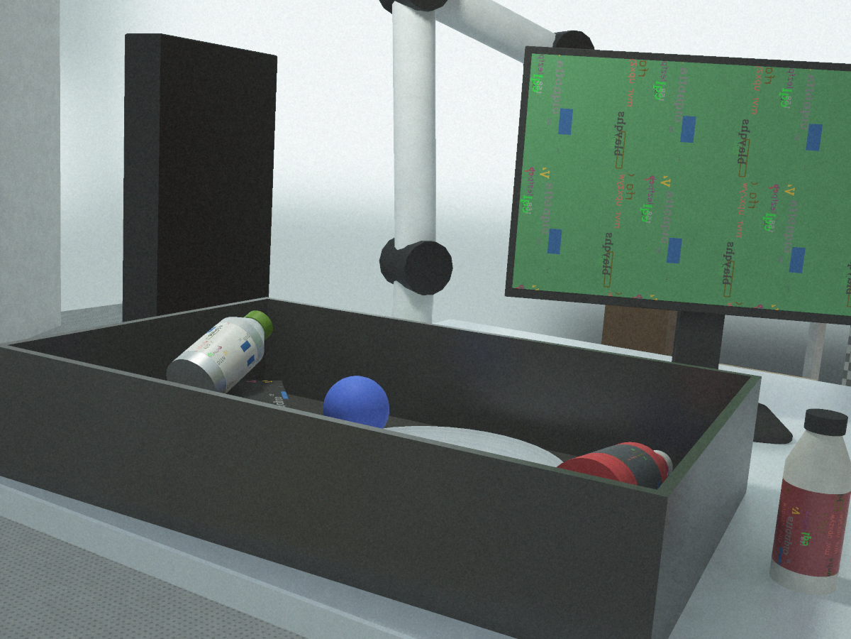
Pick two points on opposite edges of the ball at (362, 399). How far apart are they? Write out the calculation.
Real span ≈ 6.2 cm
Edge pixels: (327, 392), (389, 406)
Span in the image = √((389 - 327)² + (406 - 392)²) = 64 px
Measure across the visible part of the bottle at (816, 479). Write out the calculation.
Real span ≈ 14.2 cm
Edge pixels: (801, 592), (827, 409)
Span in the image = √((827 - 801)² + (592 - 409)²) = 185 px
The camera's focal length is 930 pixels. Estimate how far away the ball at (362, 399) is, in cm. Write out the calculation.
Depth = focal length × real span / span in the image = 930 × 6.2 / 64 = 90.1 cm
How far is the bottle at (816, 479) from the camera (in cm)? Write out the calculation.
Depth = focal length × real span / span in the image = 930 × 14.2 / 185 = 71.4 cm
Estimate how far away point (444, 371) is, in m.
1.062
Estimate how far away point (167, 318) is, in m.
1.006
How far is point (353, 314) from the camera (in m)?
1.108
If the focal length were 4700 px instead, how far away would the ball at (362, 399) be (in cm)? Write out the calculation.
Depth = focal length × real span / span in the image = 4700 × 6.2 / 64 = 455.3 cm
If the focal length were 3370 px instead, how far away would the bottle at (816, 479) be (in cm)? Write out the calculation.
Depth = focal length × real span / span in the image = 3370 × 14.2 / 185 = 258.7 cm
